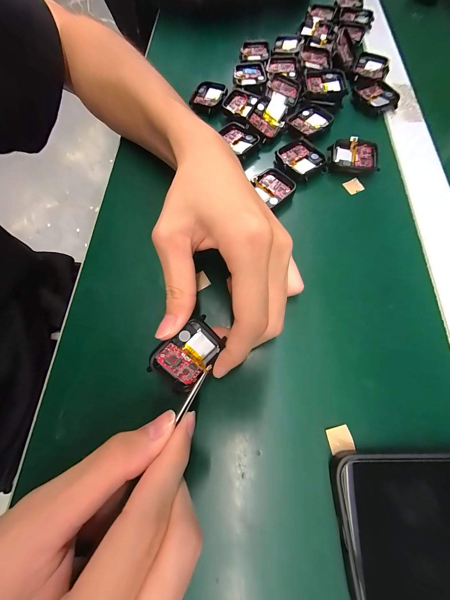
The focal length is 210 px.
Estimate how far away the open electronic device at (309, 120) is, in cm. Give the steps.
Endpoints: (286, 121), (333, 121)
True size ≈ 4.9 cm
Apparent size = 333 − 286 = 47 px
Depth = focal length × true size / apparent size = 210 × 4.9 / 47 = 21.9 cm
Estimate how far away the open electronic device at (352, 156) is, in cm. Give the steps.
Endpoints: (329, 156), (377, 156)
True size ≈ 4.7 cm
Apparent size = 377 − 329 = 48 px
Depth = focal length × true size / apparent size = 210 × 4.7 / 48 = 20.6 cm
